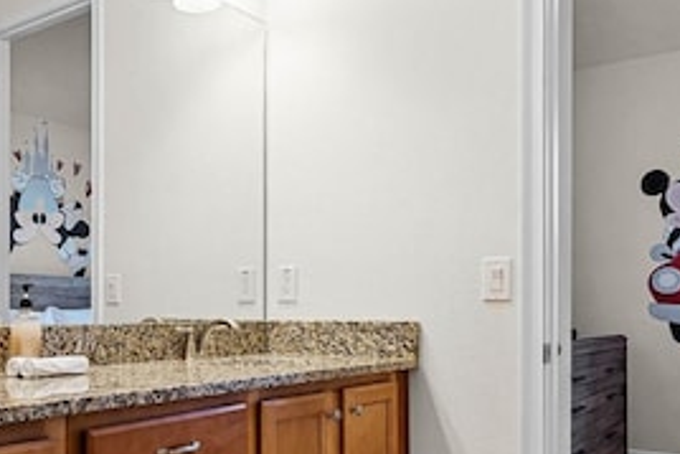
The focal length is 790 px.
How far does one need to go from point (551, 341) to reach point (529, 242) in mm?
274

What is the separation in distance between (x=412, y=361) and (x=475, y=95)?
30.1 inches

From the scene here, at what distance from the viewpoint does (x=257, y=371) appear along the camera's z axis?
1825 mm

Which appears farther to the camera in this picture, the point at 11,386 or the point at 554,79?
the point at 554,79

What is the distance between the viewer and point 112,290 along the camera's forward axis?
2148 mm

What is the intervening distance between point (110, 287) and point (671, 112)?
13.3 ft

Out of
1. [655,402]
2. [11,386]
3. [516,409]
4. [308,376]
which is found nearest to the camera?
[11,386]

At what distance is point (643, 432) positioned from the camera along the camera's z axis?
204 inches

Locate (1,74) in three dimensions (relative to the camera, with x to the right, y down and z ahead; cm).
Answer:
(-81, -36, 183)

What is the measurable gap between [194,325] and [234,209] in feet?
1.40

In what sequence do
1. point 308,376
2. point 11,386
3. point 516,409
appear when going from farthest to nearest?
point 516,409, point 308,376, point 11,386

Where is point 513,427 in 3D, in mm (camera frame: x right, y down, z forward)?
(458, 551, 2220)

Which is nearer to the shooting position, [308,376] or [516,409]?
[308,376]

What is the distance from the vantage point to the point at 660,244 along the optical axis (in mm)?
5154

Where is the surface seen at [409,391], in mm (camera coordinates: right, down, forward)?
(197, 494, 2381)

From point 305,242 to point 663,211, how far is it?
3.23m

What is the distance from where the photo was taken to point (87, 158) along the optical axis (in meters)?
2.11

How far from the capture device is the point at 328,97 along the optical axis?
262 centimetres

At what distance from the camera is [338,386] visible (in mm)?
2023

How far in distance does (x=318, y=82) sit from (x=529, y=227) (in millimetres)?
829

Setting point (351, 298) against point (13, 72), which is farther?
point (351, 298)

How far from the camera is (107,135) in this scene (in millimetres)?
2208

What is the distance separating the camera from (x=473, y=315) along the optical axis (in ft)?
7.57
